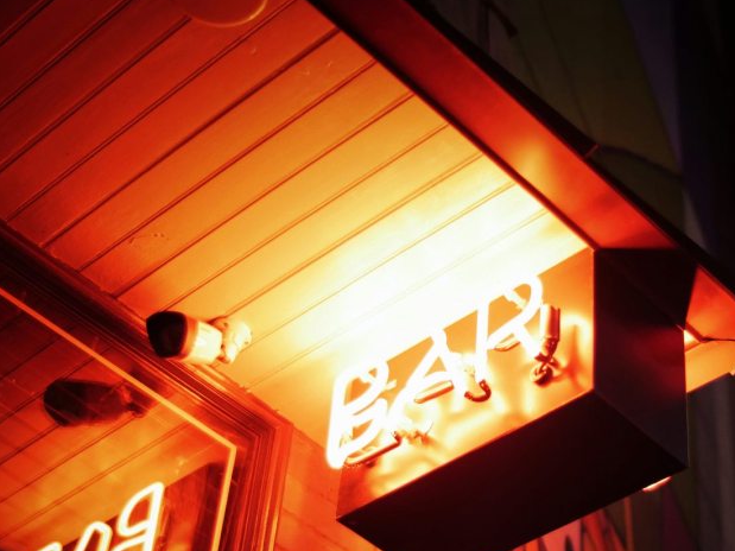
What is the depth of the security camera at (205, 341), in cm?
387.1
